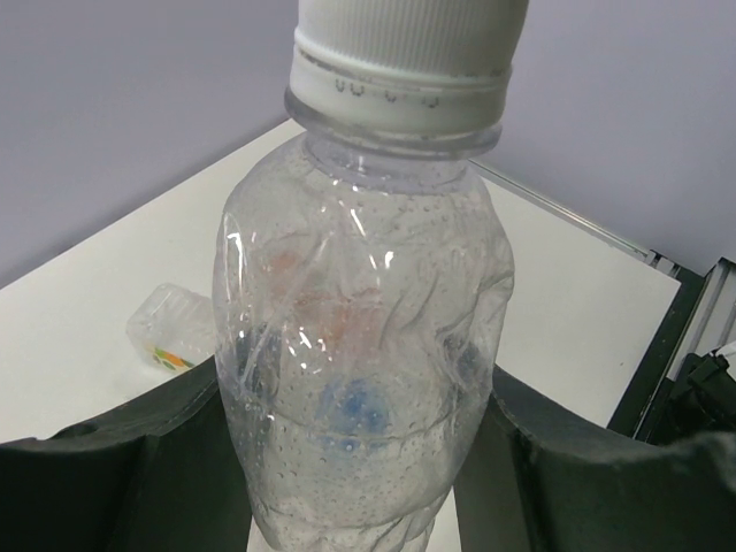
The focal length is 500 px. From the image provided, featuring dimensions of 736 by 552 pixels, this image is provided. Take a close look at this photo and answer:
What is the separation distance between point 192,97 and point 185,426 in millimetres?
752

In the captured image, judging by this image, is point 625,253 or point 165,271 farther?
point 625,253

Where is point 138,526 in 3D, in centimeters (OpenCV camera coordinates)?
(-3.1, 3.4, 6.6)

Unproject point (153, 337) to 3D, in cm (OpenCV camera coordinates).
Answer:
(-23.3, 6.7, 54.1)

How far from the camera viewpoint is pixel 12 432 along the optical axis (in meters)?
0.54

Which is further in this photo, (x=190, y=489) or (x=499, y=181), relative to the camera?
(x=499, y=181)

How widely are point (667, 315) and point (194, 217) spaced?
27.62 inches

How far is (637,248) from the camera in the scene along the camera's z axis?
0.79 metres

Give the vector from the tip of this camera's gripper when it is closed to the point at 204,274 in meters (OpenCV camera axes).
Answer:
(-0.223, -0.021, 0.540)

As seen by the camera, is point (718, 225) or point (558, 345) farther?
point (718, 225)

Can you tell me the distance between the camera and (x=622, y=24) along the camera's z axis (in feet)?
2.14

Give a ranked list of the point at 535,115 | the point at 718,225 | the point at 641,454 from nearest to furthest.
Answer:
the point at 641,454 < the point at 718,225 < the point at 535,115

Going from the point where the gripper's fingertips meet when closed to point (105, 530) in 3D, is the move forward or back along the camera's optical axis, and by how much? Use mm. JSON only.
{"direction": "back", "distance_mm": 88}

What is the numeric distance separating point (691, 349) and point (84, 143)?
2.764 feet

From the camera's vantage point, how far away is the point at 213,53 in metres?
0.72

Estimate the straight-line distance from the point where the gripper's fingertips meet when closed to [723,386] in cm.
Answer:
48.6

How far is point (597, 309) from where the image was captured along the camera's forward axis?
2.264 ft

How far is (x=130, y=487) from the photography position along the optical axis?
0.06 m

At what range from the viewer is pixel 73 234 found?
701mm

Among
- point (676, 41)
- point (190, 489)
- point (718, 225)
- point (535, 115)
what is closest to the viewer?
point (190, 489)

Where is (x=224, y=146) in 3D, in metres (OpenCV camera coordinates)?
(-0.241, -0.218, 0.842)

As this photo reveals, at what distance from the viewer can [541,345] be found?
2.123 feet

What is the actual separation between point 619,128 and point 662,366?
0.35 meters

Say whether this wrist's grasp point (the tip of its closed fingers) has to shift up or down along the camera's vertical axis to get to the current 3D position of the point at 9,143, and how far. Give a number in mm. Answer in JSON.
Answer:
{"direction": "up", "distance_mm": 171}

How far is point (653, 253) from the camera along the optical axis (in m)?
0.79

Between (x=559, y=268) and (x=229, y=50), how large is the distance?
0.59 metres

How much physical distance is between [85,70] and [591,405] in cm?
72.8
